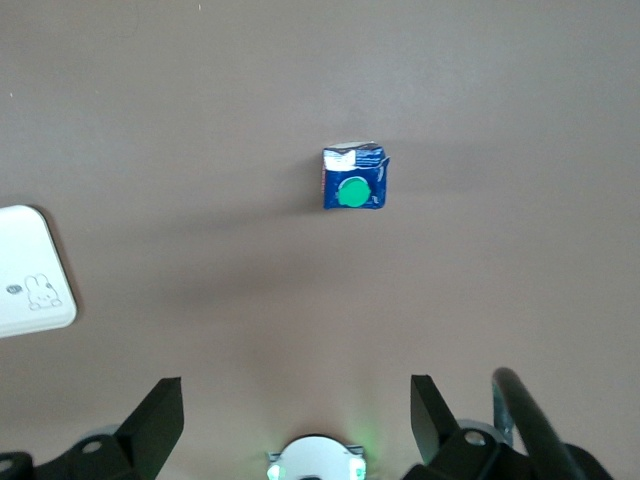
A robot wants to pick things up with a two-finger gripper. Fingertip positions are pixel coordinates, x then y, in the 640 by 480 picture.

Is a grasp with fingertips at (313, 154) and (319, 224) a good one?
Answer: No

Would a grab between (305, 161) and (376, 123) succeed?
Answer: No

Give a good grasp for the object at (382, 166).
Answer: [[316, 176], [395, 176]]

